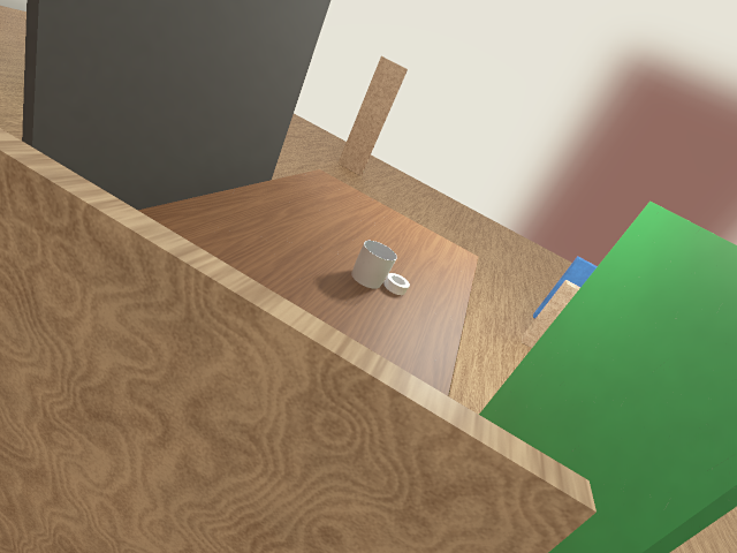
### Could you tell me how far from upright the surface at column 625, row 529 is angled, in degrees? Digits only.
0

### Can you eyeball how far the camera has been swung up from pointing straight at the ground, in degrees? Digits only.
64

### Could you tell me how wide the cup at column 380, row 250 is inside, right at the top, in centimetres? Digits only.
6.7

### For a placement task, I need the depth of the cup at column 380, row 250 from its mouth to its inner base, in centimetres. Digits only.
6.1

